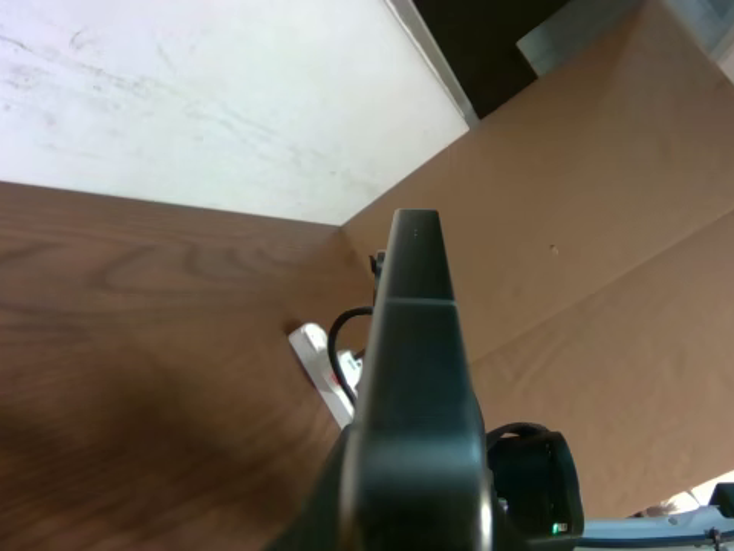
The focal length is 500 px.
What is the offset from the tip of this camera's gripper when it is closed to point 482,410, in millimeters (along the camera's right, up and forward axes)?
(236, -249, 927)

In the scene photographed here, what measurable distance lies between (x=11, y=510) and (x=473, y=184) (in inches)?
34.77

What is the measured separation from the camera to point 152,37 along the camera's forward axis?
0.406 meters

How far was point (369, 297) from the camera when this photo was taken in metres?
1.052

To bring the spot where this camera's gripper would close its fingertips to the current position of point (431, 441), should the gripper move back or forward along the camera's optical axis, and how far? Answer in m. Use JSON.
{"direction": "back", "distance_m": 0.031}

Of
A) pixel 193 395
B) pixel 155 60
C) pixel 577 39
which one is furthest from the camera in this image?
pixel 577 39

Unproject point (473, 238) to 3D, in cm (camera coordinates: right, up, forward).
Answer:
(22.2, 7.7, 101.9)

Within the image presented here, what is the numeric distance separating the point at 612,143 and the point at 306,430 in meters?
0.748

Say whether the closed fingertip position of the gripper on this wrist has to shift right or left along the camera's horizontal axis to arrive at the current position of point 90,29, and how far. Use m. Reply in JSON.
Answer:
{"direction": "left", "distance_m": 0.205}

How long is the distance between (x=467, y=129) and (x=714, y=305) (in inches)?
22.68

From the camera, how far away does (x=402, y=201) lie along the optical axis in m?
1.077

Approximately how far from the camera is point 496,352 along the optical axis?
101.2 centimetres

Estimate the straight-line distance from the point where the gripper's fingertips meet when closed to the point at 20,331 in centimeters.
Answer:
40.2

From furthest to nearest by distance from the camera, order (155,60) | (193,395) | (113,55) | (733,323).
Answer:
(733,323), (193,395), (155,60), (113,55)

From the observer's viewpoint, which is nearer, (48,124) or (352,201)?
(48,124)

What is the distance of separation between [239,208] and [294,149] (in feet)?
0.479

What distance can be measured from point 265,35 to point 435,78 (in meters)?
0.342

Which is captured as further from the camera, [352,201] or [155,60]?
[352,201]

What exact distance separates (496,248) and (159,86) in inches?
28.16

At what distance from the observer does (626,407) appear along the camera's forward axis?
91.0cm

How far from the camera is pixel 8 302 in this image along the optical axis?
1.315 feet

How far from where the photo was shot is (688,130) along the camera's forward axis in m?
0.845

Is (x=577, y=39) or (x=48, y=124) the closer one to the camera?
(x=48, y=124)

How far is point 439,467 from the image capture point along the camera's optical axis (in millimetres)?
60

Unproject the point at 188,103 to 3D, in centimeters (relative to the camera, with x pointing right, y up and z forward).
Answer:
(-17.4, 16.9, 50.1)

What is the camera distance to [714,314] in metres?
0.848

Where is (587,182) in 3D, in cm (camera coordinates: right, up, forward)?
(42.5, 17.7, 92.2)
